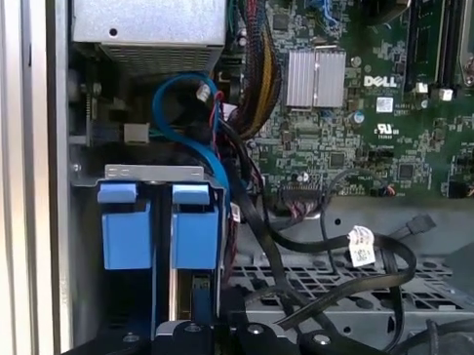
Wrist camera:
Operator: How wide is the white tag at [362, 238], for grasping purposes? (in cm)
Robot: Roughly 1.9 cm.
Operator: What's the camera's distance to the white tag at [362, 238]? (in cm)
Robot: Roughly 31.8 cm.
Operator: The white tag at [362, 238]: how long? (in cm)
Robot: Roughly 3.3 cm.
